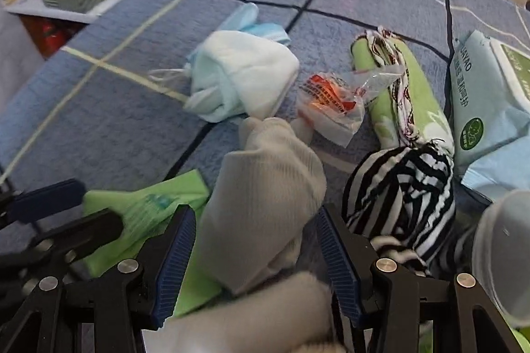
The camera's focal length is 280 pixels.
For a two-finger grasp, how wide is the grey sock at pixel (265, 184), in cm? Don't use digits.
five centimetres
Which would the camera see as farther away: the grey sock at pixel (265, 184) or the green fabric roll?
the green fabric roll
I'd like the distance from the camera to the black-and-white striped cloth at pixel (402, 189). Use cm. Don't use digits.
thirteen centimetres
The white sock at pixel (255, 344) and the green cloth at pixel (145, 207): which one is nearer to the camera?
the white sock
